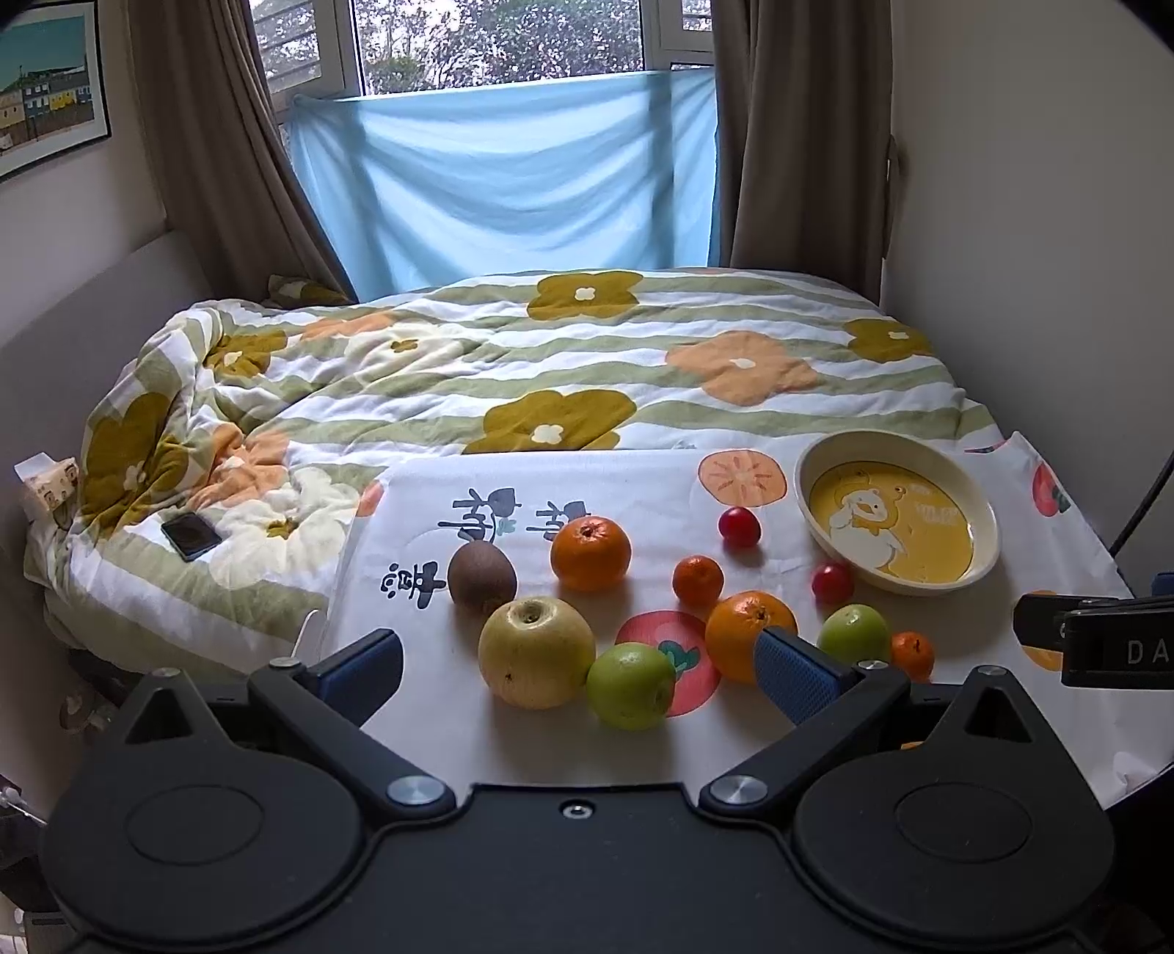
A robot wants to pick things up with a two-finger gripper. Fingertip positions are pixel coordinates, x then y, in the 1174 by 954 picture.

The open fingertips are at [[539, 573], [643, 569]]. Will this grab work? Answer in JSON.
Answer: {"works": true}

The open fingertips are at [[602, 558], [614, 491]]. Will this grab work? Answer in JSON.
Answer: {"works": false, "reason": "finger_hits_object"}

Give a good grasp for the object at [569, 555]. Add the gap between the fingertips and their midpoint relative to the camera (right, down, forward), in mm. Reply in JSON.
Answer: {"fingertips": [[542, 567], [640, 563]], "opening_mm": 74, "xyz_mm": [10, 42, 409]}

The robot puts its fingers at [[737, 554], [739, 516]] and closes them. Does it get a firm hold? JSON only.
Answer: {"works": true}

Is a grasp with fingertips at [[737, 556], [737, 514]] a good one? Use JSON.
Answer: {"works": true}

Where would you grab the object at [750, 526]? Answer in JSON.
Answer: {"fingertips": [[714, 511], [765, 558]]}

